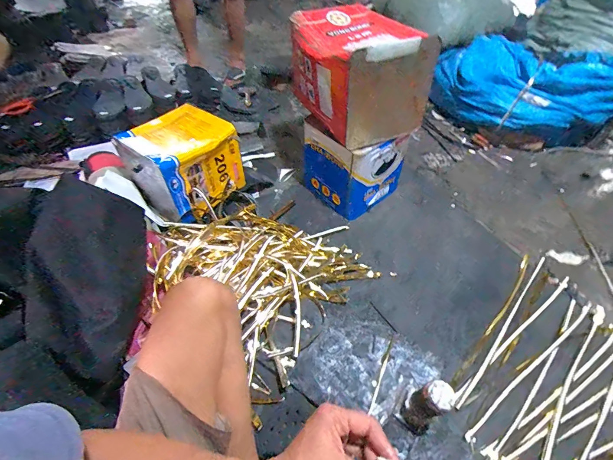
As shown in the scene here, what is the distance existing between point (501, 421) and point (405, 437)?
0.20 meters

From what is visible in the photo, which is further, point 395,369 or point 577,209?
point 577,209

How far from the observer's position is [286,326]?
774 millimetres

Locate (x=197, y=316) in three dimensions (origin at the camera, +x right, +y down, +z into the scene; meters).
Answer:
(-0.152, 0.121, 0.450)

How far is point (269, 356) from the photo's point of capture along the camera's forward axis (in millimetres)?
720

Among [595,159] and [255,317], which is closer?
[255,317]

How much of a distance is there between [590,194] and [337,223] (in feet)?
2.81

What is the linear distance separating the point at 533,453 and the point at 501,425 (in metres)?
0.06

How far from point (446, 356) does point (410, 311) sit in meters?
0.13

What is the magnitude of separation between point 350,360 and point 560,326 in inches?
20.13

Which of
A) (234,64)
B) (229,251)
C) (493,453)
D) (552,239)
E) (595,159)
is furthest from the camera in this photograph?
(234,64)

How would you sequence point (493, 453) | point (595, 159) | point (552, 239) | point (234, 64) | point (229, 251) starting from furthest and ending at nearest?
point (234, 64) > point (595, 159) > point (552, 239) > point (229, 251) > point (493, 453)

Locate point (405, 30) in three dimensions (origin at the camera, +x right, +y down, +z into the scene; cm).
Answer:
(25.6, -51.5, 83.2)

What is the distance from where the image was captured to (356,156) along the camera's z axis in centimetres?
84.2

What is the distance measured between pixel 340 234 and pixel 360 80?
0.43 metres

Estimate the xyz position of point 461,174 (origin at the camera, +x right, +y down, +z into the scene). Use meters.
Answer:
(0.549, -0.195, 1.141)

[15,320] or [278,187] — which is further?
[278,187]

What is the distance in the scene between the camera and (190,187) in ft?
2.93

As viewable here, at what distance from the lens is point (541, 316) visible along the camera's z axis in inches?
31.26

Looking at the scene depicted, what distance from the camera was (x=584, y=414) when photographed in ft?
2.19

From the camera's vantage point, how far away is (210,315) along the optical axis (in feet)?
1.50

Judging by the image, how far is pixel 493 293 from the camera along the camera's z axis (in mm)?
849

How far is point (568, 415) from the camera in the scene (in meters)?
0.67
